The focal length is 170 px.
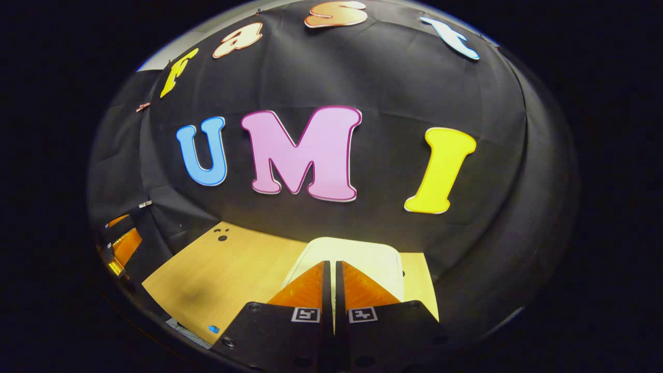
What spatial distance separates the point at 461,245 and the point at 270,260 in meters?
0.799

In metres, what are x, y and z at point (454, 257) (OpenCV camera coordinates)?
(0.550, 0.329, 0.542)

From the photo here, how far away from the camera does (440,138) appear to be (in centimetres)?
33.4

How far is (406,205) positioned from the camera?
1.520 feet

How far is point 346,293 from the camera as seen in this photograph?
0.293 feet

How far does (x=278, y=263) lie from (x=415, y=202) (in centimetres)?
56.3

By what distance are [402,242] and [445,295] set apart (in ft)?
1.434

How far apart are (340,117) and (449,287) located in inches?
35.24

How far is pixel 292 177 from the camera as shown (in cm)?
48.0

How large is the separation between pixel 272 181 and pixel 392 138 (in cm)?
37.9

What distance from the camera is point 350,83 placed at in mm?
317

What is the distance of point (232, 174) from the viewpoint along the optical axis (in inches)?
20.43

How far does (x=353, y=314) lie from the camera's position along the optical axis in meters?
0.062

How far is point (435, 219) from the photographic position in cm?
47.0

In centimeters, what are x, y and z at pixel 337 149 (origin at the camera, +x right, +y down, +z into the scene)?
(1.3, -12.7, 41.1)

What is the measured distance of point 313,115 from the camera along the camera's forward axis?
375 millimetres

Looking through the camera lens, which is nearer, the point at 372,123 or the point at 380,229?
the point at 372,123

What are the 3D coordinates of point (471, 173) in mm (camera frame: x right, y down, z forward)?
(407, -65, 355)

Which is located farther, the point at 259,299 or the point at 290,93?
the point at 259,299

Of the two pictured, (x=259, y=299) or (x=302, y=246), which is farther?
(x=302, y=246)

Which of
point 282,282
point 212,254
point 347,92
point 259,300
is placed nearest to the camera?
point 347,92

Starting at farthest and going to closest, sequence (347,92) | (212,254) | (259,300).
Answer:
(212,254) > (259,300) > (347,92)

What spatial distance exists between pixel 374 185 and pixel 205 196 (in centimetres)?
74.6
